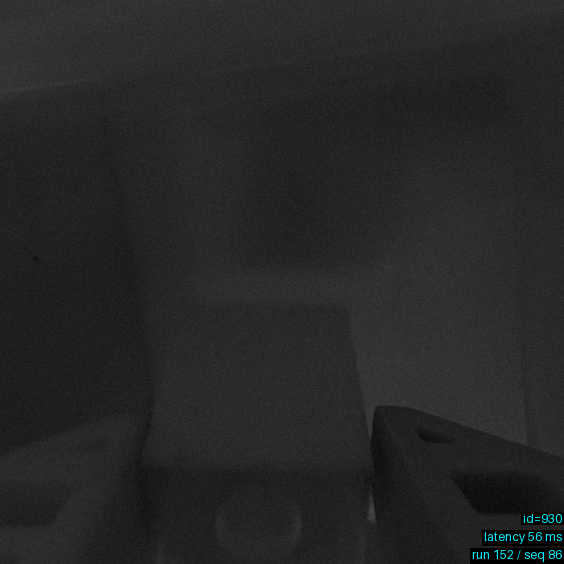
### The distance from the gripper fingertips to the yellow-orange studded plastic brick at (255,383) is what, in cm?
about 1.0 cm

